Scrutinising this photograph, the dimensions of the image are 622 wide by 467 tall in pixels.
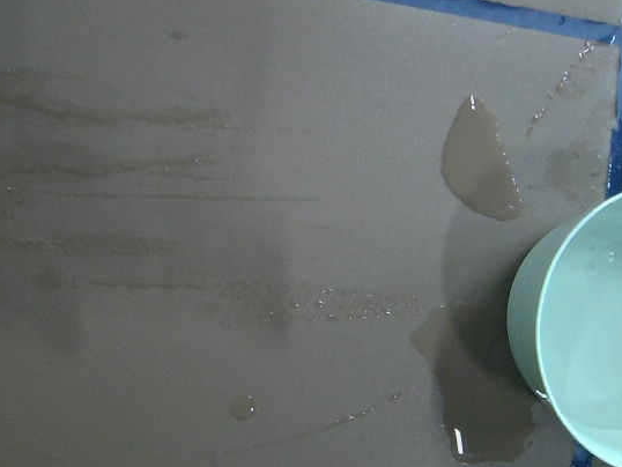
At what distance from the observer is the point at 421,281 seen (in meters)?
0.254

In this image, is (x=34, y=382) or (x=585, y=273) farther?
(x=585, y=273)

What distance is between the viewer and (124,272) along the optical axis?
0.766 feet

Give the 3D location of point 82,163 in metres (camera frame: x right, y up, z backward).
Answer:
(-0.099, 0.030, -0.232)

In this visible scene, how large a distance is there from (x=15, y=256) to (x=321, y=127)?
0.146 metres

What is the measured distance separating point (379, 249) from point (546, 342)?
0.092m

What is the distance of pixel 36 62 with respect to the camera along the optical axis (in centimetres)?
23.1

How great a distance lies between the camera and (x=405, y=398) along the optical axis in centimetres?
25.2

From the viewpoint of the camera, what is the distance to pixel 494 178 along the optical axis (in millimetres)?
261

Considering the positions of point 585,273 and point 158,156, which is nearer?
point 158,156

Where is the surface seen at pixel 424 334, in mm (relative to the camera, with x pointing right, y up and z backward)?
(54, -48, -254)

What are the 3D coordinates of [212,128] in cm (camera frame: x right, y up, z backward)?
(-4.4, 4.7, -24.1)

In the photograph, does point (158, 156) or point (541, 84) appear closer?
point (158, 156)

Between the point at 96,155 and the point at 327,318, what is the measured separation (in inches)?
4.95

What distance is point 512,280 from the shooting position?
10.29 inches

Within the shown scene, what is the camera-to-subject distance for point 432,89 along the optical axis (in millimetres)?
258

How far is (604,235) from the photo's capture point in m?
0.262

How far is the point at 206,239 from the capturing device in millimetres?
239

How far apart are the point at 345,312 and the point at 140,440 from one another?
0.353 feet

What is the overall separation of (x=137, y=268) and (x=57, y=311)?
0.038 metres

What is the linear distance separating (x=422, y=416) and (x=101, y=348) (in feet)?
0.493
